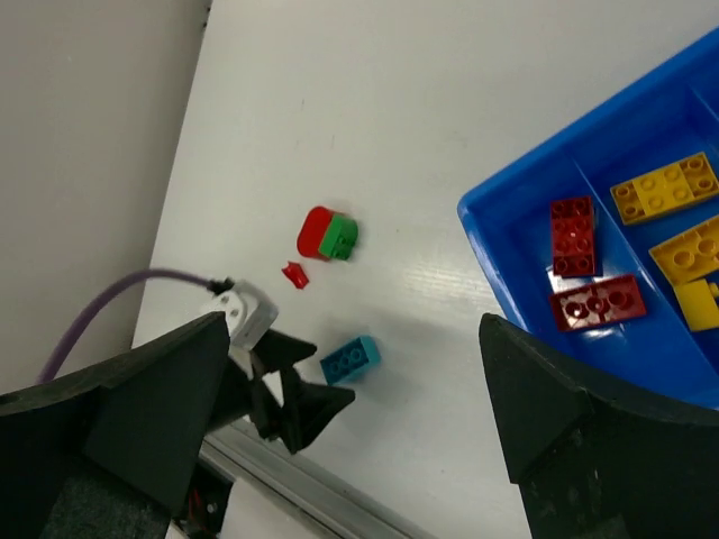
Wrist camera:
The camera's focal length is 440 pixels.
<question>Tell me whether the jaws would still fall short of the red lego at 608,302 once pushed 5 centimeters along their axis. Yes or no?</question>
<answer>yes</answer>
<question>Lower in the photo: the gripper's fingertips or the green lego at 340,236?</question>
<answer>the gripper's fingertips</answer>
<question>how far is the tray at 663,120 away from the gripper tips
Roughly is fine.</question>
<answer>31 centimeters</answer>
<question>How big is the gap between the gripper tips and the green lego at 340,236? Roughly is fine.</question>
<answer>35 centimeters</answer>
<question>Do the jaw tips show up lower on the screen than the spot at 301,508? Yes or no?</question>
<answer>no</answer>
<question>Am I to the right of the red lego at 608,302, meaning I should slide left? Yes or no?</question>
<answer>no</answer>
